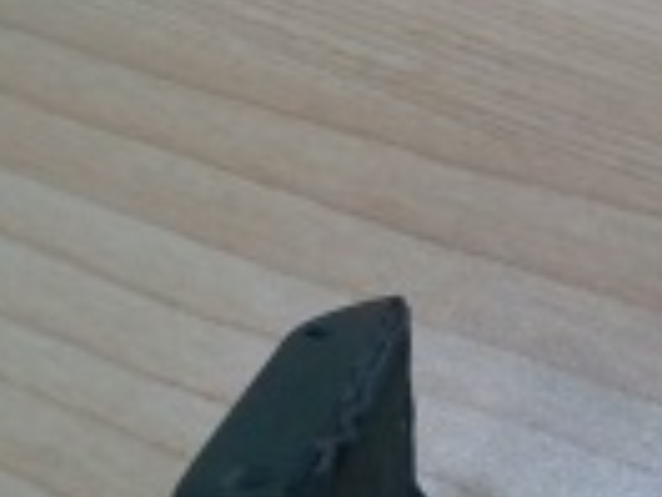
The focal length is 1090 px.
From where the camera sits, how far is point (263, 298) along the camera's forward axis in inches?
5.33

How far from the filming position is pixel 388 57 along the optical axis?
153 millimetres

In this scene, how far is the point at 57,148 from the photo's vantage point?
0.160 metres

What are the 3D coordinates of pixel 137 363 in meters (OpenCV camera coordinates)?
(-0.021, 0.014, 0.135)

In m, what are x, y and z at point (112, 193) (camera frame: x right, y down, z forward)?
(-0.027, -0.007, 0.152)

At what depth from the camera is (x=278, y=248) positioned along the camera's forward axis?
5.48 inches

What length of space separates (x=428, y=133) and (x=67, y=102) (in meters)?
0.053

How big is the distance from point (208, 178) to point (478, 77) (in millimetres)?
37

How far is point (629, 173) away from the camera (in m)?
0.130

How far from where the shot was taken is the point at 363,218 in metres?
0.138

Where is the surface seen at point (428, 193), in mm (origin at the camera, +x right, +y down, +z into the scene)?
(13, -7, 137)

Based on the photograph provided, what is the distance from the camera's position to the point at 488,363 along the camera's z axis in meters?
0.121

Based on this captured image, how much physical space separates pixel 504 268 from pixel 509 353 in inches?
0.46

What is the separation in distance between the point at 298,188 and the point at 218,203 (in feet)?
0.034

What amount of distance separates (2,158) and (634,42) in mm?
87

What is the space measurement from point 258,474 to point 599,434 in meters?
0.053

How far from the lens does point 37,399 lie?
0.136 meters

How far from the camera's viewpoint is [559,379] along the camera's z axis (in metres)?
0.117
